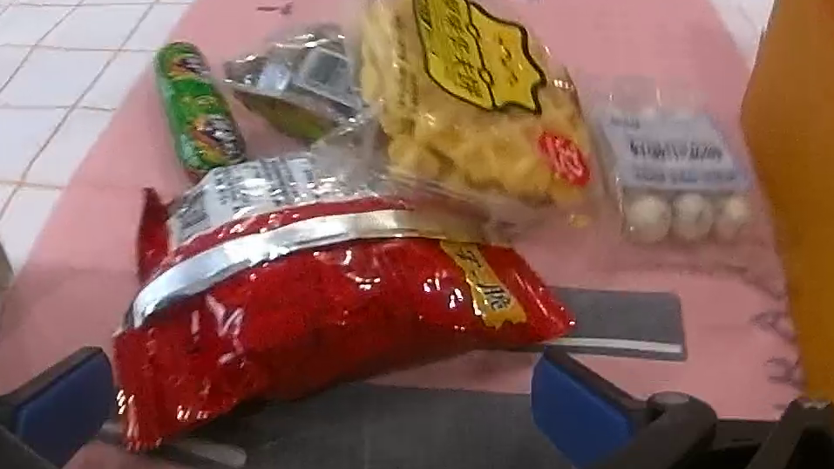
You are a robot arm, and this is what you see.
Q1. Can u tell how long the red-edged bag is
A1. Approximately 10.2 cm.

